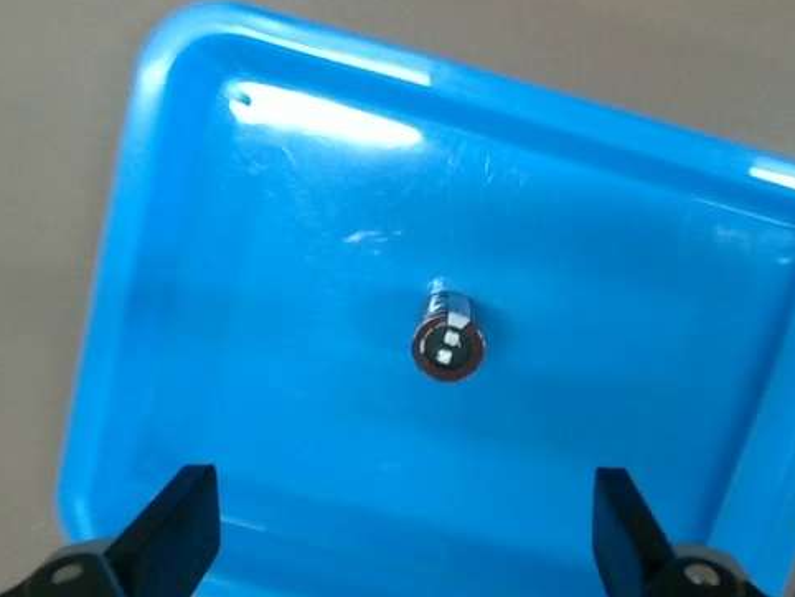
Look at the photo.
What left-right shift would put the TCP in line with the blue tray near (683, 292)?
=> Close to 4.8 inches right.
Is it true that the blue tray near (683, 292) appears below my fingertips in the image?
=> No.
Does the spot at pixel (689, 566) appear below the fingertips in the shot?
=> Yes.
